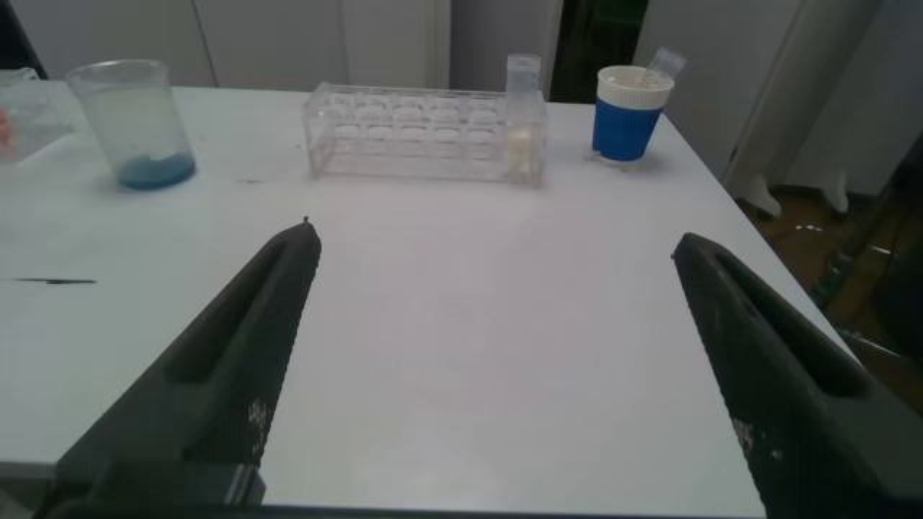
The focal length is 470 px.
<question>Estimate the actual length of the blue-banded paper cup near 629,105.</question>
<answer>10.2 centimeters</answer>
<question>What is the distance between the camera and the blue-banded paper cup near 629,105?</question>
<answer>47.4 centimeters</answer>
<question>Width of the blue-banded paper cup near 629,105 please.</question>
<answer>6.3 centimeters</answer>
